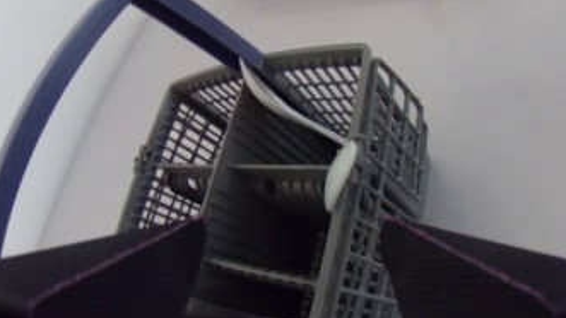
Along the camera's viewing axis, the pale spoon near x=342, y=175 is 0.145 meters out.
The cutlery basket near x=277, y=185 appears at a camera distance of 0.196 meters.
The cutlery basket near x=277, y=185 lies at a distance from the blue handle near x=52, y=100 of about 0.116 meters.
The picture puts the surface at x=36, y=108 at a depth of 0.113 meters.
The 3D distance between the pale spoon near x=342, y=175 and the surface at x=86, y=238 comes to 0.448 meters.
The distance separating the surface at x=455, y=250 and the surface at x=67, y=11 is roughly 0.683 meters.
